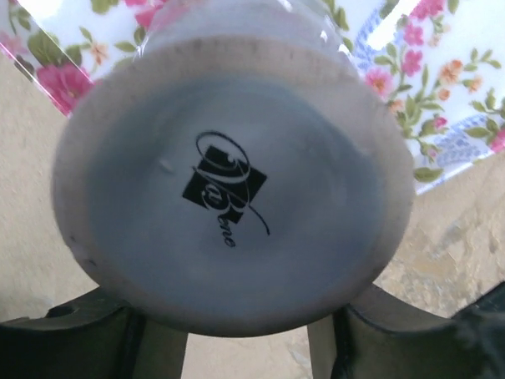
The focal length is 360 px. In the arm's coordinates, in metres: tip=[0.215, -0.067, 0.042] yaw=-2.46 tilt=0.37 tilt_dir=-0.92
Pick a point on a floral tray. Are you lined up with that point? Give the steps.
Floral tray: pixel (492, 55)
Where the gripper would land: (251, 199)
Offset right in the picture ≈ 0.102 m
Offset up in the picture ≈ 0.070 m
Picture right, in the arm's axes = (cos(yaw), sin(yaw)) = (cos(-2.46), sin(-2.46)) = (-0.777, -0.630)
Picture up, in the arm's axes = (-sin(yaw), cos(yaw)) = (0.630, -0.777)
Move = offset right · picture right + offset up · picture up = 0.102 · (-0.777, -0.630) + 0.070 · (0.630, -0.777) = (-0.035, -0.119) m
New position = tip + move = (0.215, -0.067) + (-0.035, -0.119) = (0.180, -0.186) m
Length of the move = √((-0.035)² + (-0.119)²) = 0.124 m
Lined up (within 0.02 m)? 0.124 ≥ 0.02, so no
